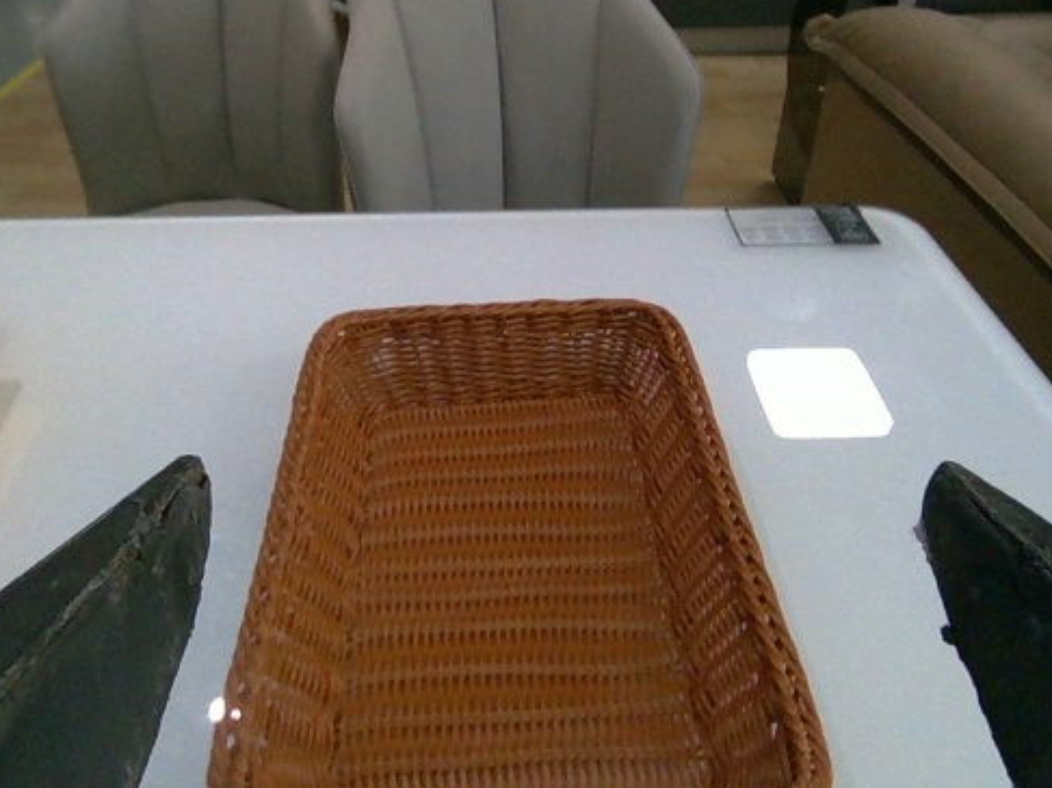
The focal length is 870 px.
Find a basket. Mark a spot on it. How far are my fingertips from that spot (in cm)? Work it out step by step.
Where the fingertips would meet: pixel (563, 485), depth: about 10.0 cm
Basket: pixel (518, 319), depth: about 57.3 cm
Forward = object depth - fingertip depth = 57.3 - 10.0 = 47.3 cm
Right of the fingertips: about 0.7 cm
Down from the fingertips: about -0.4 cm
Straight-line distance = sqrt(forward^2 + right^2 + down^2) = sqrt(47.3^2 + 0.7^2 + (-0.4)^2) = 47.3 cm
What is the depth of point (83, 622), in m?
0.073
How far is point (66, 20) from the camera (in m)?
1.266
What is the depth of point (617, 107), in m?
1.065
